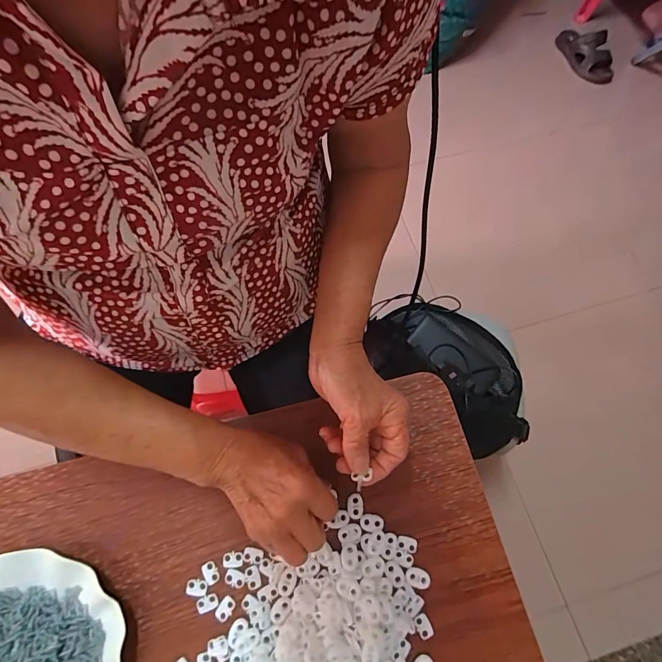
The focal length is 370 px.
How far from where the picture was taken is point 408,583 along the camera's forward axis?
13.59 inches

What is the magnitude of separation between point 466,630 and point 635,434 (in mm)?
1763

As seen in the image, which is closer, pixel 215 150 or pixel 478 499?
pixel 215 150

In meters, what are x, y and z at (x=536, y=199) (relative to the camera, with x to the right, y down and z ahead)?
(1.033, -0.659, 1.874)

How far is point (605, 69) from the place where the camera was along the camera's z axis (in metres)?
1.30

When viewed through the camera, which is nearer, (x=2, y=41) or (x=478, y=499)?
(x=2, y=41)

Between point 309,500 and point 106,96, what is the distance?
287 mm

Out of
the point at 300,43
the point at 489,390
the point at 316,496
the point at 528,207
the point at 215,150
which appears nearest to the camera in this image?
the point at 300,43

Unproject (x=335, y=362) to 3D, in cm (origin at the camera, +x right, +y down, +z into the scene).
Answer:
(0.4, 2.6, 30.4)

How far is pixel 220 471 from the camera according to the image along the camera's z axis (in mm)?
304

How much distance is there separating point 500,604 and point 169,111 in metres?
0.46

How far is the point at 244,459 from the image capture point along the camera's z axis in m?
0.30

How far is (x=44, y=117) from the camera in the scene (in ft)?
0.56

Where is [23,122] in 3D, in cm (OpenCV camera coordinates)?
(-14.3, -9.7, 17.3)

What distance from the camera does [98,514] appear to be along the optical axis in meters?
0.37

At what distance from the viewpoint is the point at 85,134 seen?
176 millimetres

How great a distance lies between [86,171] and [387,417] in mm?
259

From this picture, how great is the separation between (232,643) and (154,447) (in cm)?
19.3

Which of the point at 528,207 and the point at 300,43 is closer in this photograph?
the point at 300,43

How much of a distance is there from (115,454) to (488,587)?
345mm

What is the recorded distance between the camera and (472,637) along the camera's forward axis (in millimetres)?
333

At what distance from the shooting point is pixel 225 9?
151 millimetres

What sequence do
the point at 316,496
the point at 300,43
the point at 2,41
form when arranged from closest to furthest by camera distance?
the point at 2,41 → the point at 300,43 → the point at 316,496
